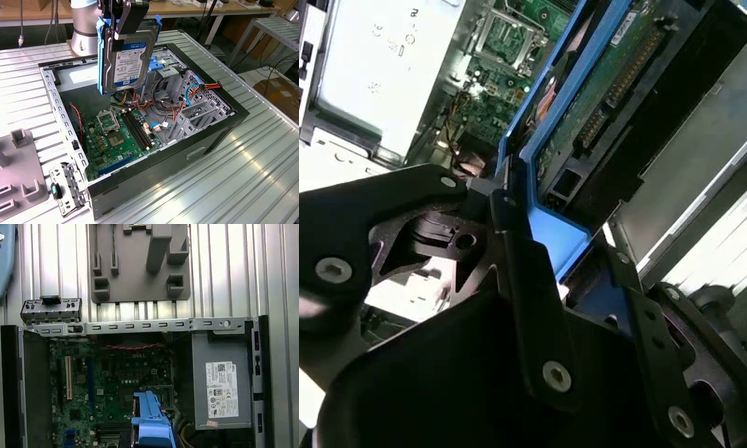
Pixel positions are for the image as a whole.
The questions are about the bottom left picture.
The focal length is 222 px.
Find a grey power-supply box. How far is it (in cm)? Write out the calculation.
Pixel: (222, 387)
Edges: (220, 341), (223, 428)
Apparent size = sqrt((223 - 220)^2 + (428 - 341)^2) = 87 px
Actual size ≈ 12.2 cm
Depth = focal length * actual size / apparent size = 222 * 12.2 / 87 = 31.1 cm
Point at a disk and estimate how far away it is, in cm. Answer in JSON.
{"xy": [152, 432], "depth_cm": 12.7}
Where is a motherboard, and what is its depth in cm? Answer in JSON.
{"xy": [106, 398], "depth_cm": 45.1}
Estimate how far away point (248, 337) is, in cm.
30.2
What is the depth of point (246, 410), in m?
0.308
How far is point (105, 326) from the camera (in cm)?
29.5
